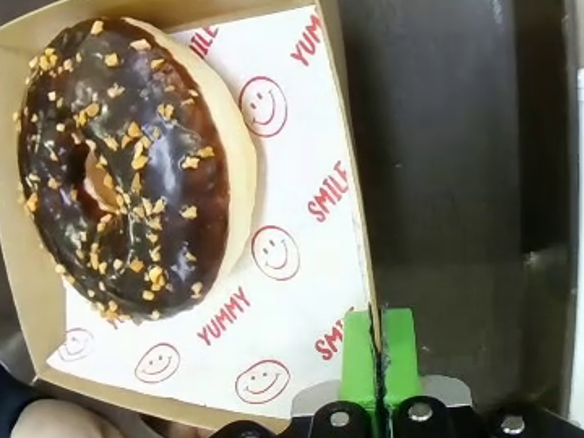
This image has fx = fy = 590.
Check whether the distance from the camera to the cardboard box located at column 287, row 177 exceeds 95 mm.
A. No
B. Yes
B
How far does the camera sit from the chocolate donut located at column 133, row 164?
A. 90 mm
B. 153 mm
B
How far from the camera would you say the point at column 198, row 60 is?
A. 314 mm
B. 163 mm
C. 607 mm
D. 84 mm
B
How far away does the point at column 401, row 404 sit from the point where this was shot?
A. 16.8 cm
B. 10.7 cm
B
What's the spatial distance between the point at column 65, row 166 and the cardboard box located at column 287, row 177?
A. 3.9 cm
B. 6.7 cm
B
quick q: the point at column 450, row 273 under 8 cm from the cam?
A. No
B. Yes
A
